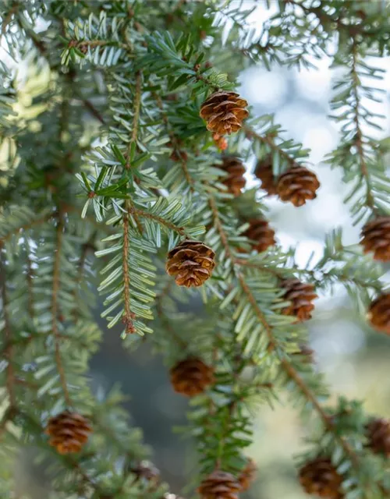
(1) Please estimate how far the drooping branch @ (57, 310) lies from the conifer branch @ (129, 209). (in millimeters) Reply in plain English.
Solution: A straight line from the drooping branch @ (57, 310) to the conifer branch @ (129, 209) would be 121 millimetres long.
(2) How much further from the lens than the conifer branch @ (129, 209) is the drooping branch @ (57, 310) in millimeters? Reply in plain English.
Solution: Behind the conifer branch @ (129, 209), at a greater camera distance, sits the drooping branch @ (57, 310), by 104 millimetres.
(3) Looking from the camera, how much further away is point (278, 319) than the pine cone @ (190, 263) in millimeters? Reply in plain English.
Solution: Along the optical axis, point (278, 319) is offset behind the pine cone @ (190, 263) by 68 millimetres.
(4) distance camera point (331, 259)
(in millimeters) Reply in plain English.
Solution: Point (331, 259) lies at roughly 402 millimetres from the camera.
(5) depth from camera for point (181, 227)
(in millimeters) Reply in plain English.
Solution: The estimated depth of point (181, 227) from the camera is 319 millimetres.
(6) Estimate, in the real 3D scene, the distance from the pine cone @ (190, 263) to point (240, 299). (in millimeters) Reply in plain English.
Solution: The direct distance between the pine cone @ (190, 263) and point (240, 299) works out to 74 millimetres.
